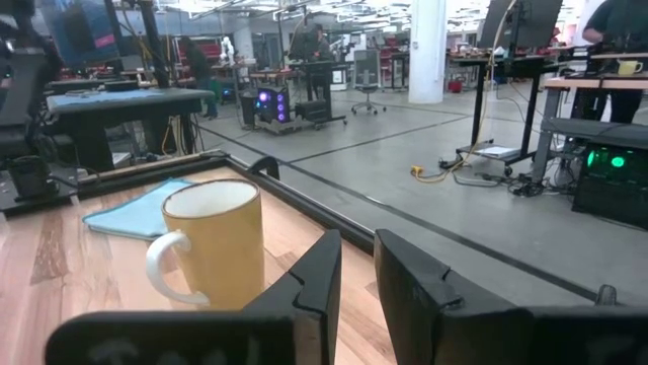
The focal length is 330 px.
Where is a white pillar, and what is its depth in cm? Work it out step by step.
Location: (428, 35)
Endpoints: (410, 51), (444, 52)
Span in pixels = sqrt((444 - 410)^2 + (52 - 51)^2) = 34 px
Physical span: about 51.4 cm
Distance from the camera = focal length * physical span / span in pixels = 330 * 51.4 / 34 = 498.9 cm
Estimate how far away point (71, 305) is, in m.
0.359
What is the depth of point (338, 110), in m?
5.348
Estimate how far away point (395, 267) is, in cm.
8.1
